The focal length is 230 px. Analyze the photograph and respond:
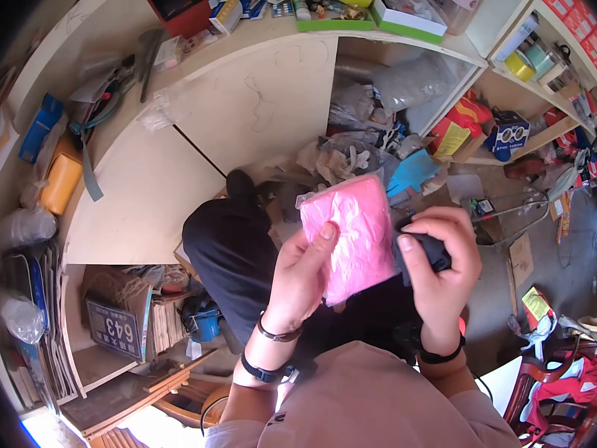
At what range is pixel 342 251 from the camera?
22.8 cm

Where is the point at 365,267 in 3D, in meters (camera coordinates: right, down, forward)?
(0.071, 0.046, 0.235)

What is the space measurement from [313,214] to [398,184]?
2.298 feet

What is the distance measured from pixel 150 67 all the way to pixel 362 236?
0.53 m

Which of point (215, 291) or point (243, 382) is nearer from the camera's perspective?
point (243, 382)

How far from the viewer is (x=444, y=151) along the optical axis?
997mm

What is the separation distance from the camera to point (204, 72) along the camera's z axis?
1.159 ft

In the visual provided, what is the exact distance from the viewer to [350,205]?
0.693ft

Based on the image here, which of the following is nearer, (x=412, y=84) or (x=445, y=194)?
(x=412, y=84)

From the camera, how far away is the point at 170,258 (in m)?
0.83

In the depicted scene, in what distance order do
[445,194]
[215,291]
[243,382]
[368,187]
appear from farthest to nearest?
[445,194]
[215,291]
[243,382]
[368,187]

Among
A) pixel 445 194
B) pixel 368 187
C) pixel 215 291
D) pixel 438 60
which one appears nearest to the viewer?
pixel 368 187

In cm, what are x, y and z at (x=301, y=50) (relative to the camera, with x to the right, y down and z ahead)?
(0.1, -37.8, 40.1)

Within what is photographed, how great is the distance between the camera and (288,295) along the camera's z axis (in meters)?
0.22

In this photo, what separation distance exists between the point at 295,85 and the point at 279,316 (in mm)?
535

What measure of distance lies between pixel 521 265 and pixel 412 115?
1352 mm

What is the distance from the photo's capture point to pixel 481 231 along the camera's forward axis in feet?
3.47

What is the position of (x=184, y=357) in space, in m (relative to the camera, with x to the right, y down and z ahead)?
(-0.681, 0.778, 1.065)

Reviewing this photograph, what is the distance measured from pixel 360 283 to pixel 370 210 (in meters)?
0.09

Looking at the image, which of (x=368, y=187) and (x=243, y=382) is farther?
(x=243, y=382)

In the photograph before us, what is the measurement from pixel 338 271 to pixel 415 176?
0.70 meters

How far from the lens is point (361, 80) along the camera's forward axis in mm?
714

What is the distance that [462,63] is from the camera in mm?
419
